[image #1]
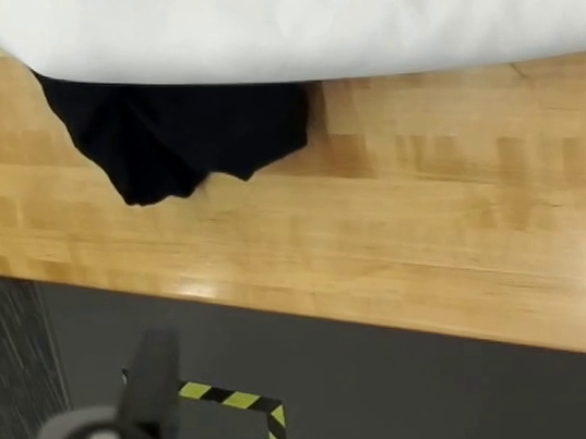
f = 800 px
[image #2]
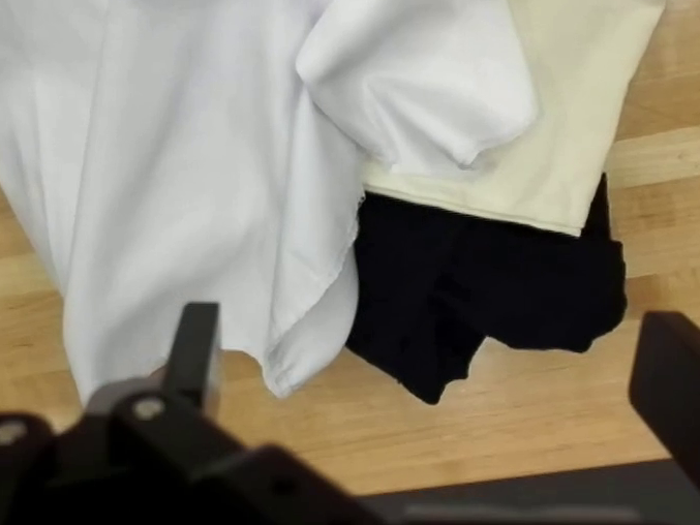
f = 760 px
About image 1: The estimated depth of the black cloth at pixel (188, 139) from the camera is eighteen inches.
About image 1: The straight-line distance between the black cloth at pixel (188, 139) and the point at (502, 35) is seven inches.
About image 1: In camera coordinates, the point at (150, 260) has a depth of twenty-two inches.
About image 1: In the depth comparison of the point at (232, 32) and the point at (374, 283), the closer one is the point at (232, 32).
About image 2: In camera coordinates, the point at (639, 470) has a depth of nineteen inches.
